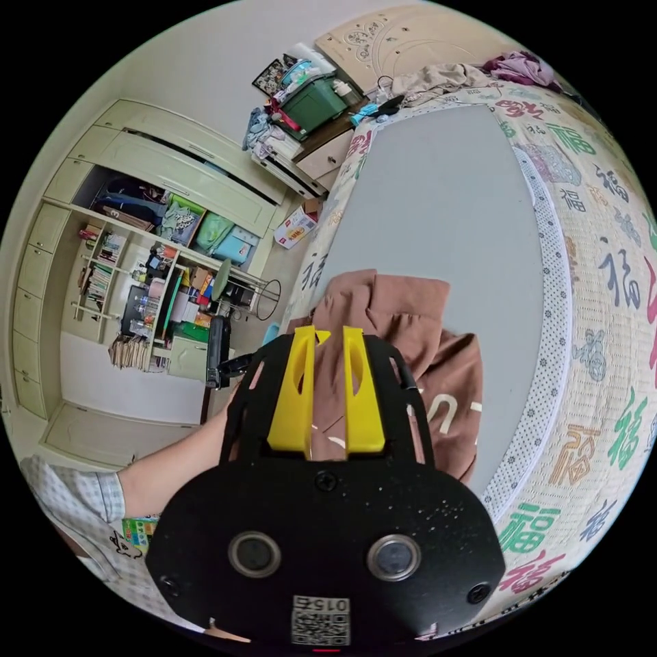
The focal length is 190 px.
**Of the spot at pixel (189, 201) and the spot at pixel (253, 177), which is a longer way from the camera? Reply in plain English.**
Between the spot at pixel (189, 201) and the spot at pixel (253, 177), the object deeper in the scene is the spot at pixel (253, 177).

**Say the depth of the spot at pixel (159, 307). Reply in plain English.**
Measured from the camera, the spot at pixel (159, 307) is 1.36 metres away.

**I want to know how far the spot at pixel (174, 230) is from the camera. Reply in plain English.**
Relative to the camera, the spot at pixel (174, 230) sits at a depth of 1.28 metres.

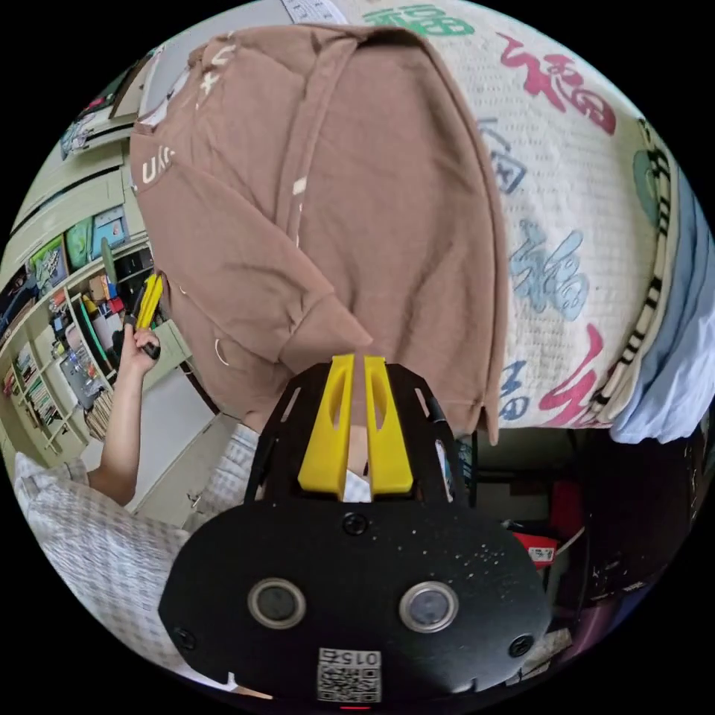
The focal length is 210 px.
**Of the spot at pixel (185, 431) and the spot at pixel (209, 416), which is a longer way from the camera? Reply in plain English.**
Between the spot at pixel (185, 431) and the spot at pixel (209, 416), the object deeper in the scene is the spot at pixel (209, 416).

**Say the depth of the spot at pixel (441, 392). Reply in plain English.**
Measured from the camera, the spot at pixel (441, 392) is 0.22 metres away.

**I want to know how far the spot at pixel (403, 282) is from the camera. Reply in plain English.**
Relative to the camera, the spot at pixel (403, 282) sits at a depth of 0.17 metres.

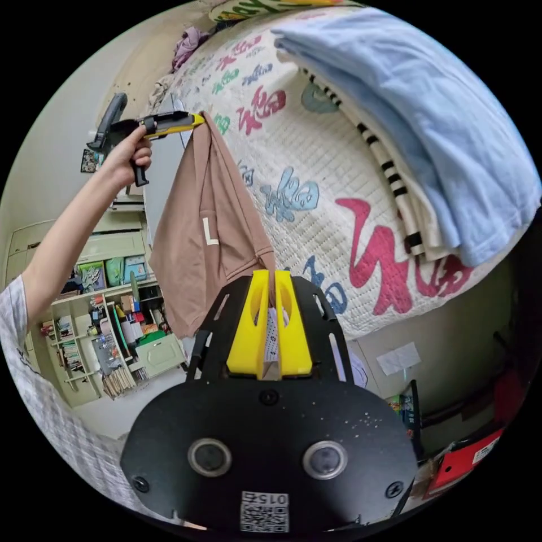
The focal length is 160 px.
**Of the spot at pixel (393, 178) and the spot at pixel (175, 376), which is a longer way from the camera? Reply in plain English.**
Between the spot at pixel (393, 178) and the spot at pixel (175, 376), the object deeper in the scene is the spot at pixel (175, 376).

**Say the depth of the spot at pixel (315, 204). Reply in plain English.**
Measured from the camera, the spot at pixel (315, 204) is 0.19 metres away.

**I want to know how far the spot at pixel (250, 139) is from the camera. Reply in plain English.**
Relative to the camera, the spot at pixel (250, 139) sits at a depth of 0.22 metres.

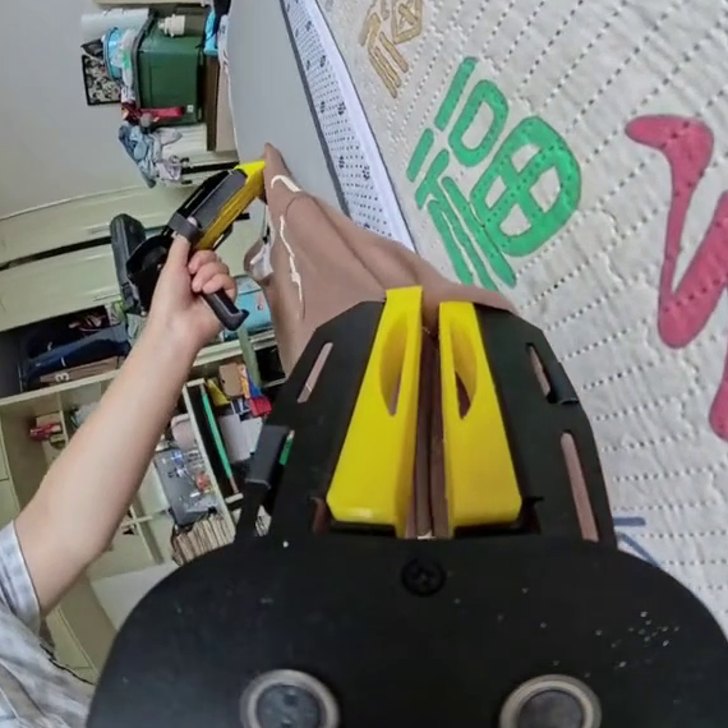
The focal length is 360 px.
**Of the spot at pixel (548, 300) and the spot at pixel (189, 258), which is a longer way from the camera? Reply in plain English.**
Between the spot at pixel (548, 300) and the spot at pixel (189, 258), the object deeper in the scene is the spot at pixel (189, 258).

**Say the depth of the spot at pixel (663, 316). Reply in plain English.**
Measured from the camera, the spot at pixel (663, 316) is 0.08 metres away.

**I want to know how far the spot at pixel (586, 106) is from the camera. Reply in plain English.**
Relative to the camera, the spot at pixel (586, 106) sits at a depth of 0.08 metres.

